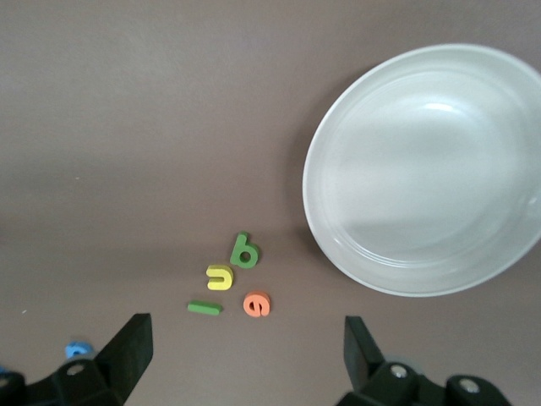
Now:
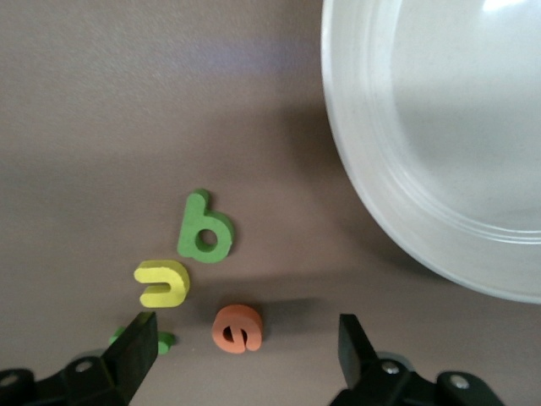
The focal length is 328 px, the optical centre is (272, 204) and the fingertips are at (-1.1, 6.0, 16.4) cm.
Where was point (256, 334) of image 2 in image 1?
[267, 306]
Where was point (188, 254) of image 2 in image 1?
[235, 263]
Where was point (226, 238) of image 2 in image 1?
[255, 257]
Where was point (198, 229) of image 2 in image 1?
[241, 251]
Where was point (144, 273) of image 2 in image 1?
[211, 271]
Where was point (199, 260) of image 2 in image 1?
[240, 266]
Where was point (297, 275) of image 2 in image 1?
[290, 276]
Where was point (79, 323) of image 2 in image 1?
[172, 296]
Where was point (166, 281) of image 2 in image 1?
[222, 276]
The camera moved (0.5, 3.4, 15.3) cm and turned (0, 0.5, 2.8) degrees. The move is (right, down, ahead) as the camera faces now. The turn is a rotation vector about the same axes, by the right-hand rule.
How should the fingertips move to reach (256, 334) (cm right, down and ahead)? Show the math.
Match in image 1: (267, 306)
Lens distortion: small
Without the rotation = (267, 306) rotated by (0, -0.5, -2.8) degrees = (269, 306)
Parallax in y = 306 - 334 = -28 px
Pixels from centre = 306 - 204 = 102 px
Depth = (focal length * move down - pixels from centre * move ahead) / parallax = (328 * 3.4 - 102 * 15.3) / (-28) = (1115.2 - 1560.6) / (-28) = -445.4 / (-28) = 15.9 cm
Right of the camera = (x - centre x) * depth / focal length = (256 - 272) * 15.9 / 328 = -0.8 cm
Down from the camera = (y - centre y) * depth / focal length = (334 - 204) * 15.9 / 328 = 6.3 cm
Offset = (right, down, depth) - fingertips = (-0.8, 6.3, 15.9) - (-1.1, 6.0, 16.4) = (0.3, 0.3, -0.5) cm
Would closing now pinch that exact spot? yes
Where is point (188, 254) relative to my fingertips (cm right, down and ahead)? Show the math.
Match in image 1: (235, 263)
Lens distortion: small
Without the rotation = (235, 263) rotated by (0, -0.5, -2.8) degrees = (235, 265)
Parallax in x = 235 - 188 = 47 px
Pixels from centre = 235 - 272 = -37 px
Depth = (focal length * move right - pixels from centre * move ahead) / parallax = (328 * 0.5 - (-37) * 15.3) / 47 = (164 - (-566.1)) / 47 = 730.1 / 47 = 15.5 cm
Right of the camera = (x - centre x) * depth / focal length = (188 - 272) * 15.5 / 328 = -4.0 cm
Down from the camera = (y - centre y) * depth / focal length = (254 - 204) * 15.5 / 328 = 2.4 cm
Offset = (right, down, depth) - fingertips = (-4.0, 2.4, 15.5) - (-1.1, 6.0, 16.4) = (-2.9, -3.6, -0.9) cm
Would closing now pinch that exact spot? no
